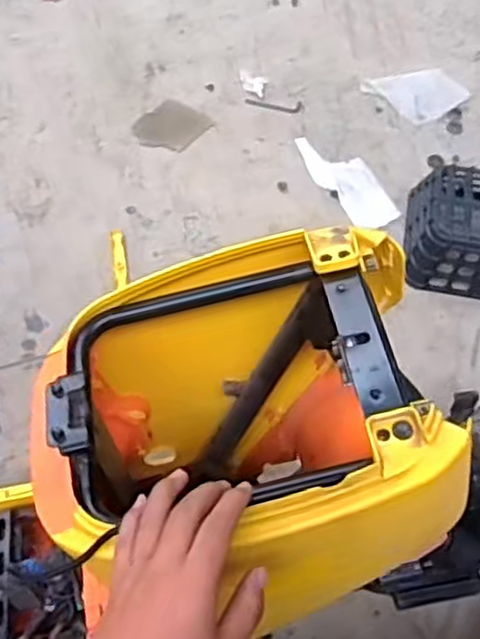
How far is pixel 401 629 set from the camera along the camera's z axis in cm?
94.4

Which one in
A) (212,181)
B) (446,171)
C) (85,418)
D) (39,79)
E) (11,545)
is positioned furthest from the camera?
(39,79)

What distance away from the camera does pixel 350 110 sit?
5.216ft

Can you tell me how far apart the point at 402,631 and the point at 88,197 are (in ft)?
3.225

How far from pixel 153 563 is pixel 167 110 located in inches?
50.85

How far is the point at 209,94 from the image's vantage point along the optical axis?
5.274 feet

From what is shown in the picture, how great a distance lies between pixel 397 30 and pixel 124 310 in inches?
55.43

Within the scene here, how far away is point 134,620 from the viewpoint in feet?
1.376

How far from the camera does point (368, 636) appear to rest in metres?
0.952

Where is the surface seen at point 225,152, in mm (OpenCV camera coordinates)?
(-29, -353, 1509)

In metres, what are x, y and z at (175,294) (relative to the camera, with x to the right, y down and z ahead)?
(-0.058, -0.022, 0.651)

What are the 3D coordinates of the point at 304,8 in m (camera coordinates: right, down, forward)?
(0.167, -0.787, 1.812)

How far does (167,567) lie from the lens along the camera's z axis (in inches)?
17.43

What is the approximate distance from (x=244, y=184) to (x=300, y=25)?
1.854 ft

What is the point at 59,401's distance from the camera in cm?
58.6

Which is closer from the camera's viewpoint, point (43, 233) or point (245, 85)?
point (43, 233)

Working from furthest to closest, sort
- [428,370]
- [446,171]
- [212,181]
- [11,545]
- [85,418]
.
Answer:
1. [212,181]
2. [446,171]
3. [428,370]
4. [11,545]
5. [85,418]

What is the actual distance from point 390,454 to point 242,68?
4.413ft

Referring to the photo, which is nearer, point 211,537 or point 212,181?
point 211,537

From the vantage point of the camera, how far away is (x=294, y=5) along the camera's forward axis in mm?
1823

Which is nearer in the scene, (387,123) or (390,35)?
(387,123)

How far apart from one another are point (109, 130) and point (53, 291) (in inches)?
17.10

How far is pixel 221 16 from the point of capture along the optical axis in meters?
1.794
